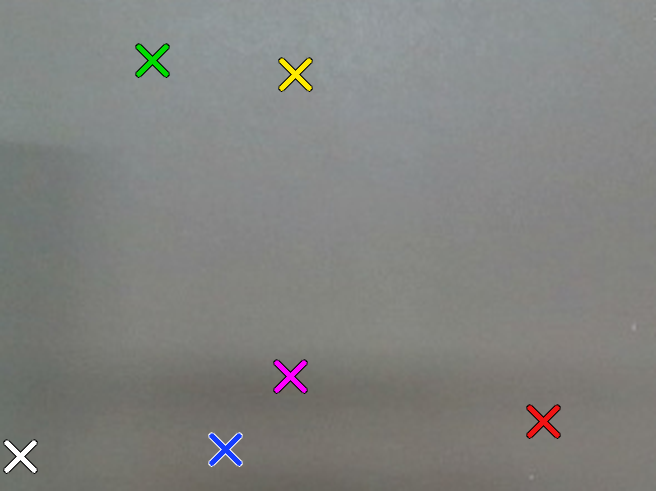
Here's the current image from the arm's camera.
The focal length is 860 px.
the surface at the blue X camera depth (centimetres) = 57.4
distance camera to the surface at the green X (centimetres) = 54.5
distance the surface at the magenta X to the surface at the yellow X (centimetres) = 19.2
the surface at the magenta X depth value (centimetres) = 56.5
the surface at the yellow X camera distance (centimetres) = 54.3
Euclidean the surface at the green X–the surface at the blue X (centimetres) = 25.3
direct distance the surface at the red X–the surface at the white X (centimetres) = 35.2
